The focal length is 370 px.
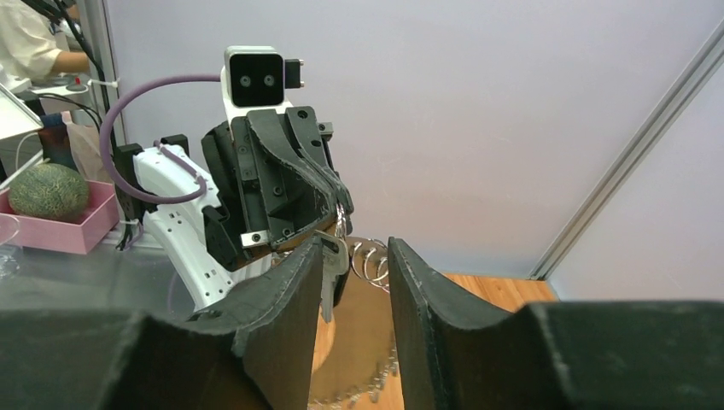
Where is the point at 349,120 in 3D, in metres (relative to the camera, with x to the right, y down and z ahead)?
(-0.017, -0.157, 0.694)

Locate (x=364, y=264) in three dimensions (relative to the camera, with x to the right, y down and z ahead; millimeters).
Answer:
(3, 32, 188)

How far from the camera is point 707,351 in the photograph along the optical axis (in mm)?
31

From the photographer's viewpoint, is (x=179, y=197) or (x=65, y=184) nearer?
(x=179, y=197)

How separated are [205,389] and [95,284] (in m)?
0.781

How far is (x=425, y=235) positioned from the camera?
883mm

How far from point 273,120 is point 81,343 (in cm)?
24.1

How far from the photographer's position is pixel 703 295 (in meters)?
0.644

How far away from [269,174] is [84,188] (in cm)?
67.4

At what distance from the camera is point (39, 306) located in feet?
1.994

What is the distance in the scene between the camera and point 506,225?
892 millimetres

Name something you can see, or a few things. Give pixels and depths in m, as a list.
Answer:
- silver key [330, 260]: 0.184 m

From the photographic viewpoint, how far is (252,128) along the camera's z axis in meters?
0.250

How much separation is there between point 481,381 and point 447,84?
68.2 centimetres

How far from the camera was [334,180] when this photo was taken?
0.659 ft

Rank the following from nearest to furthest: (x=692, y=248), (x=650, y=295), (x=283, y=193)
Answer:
(x=283, y=193)
(x=692, y=248)
(x=650, y=295)

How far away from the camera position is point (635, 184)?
2.589 ft

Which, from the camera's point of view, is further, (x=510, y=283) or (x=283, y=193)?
(x=510, y=283)
